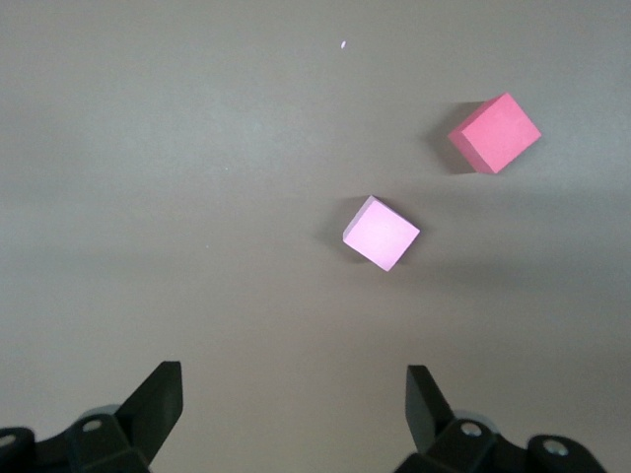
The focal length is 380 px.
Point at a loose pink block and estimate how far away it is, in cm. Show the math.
Location: (381, 233)
Edge pixels: (355, 216), (404, 252)
Apparent size = sqrt((404 - 355)^2 + (252 - 216)^2) = 61 px
Physical size ≈ 7.0 cm
Depth = focal length * physical size / apparent size = 380 * 7.0 / 61 = 43.6 cm
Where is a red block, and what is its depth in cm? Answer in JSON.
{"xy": [496, 132], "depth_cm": 40.2}
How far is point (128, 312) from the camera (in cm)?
54.7
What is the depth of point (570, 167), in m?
0.459
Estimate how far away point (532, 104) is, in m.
0.450
